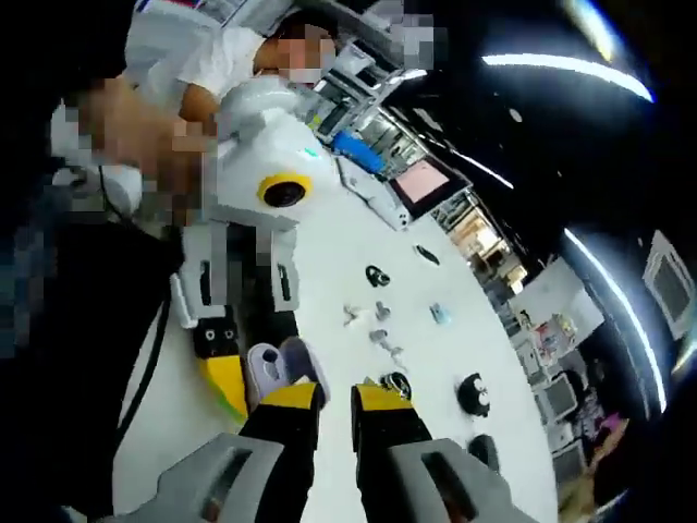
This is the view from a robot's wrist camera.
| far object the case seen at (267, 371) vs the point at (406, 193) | The point at (406, 193). |
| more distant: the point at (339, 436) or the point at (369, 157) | The point at (369, 157). |
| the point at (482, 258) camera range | 500.7 cm. |
